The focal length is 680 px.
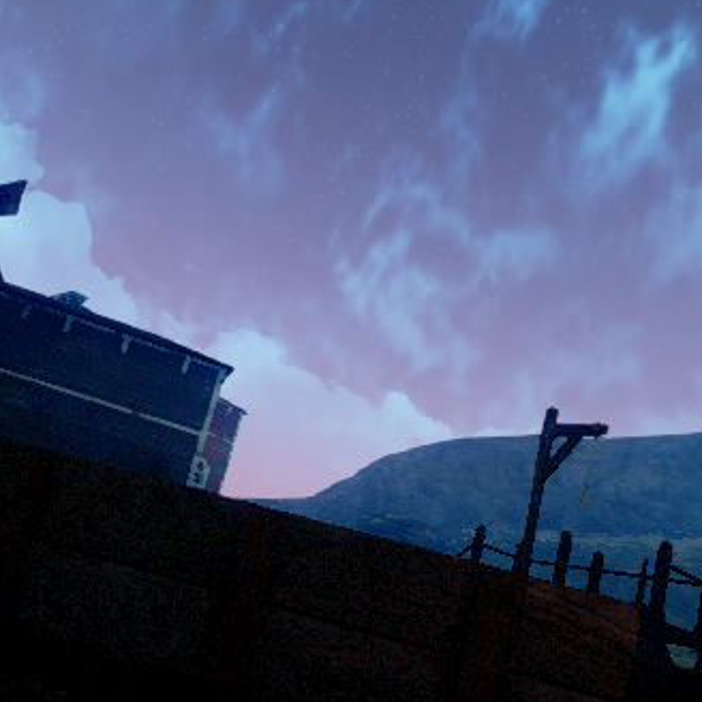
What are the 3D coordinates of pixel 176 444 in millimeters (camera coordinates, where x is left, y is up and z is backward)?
(4985, -2739, -18833)

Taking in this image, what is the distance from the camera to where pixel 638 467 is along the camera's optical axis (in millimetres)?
72526

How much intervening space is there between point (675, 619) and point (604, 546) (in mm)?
12530

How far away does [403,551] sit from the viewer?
5.76ft

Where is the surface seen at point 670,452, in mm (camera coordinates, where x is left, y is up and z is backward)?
(-32478, -11234, -73931)

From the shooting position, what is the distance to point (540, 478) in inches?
459

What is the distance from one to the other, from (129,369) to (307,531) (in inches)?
717

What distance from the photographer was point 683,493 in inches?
2720

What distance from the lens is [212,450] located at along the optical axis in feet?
129

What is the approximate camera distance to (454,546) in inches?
2348

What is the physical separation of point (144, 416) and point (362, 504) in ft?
183

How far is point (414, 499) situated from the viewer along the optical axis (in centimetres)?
7226

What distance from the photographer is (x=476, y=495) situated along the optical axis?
7273cm

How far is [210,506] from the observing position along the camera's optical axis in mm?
1771

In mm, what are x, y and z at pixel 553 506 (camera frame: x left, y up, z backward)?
(-20069, -16209, -70140)
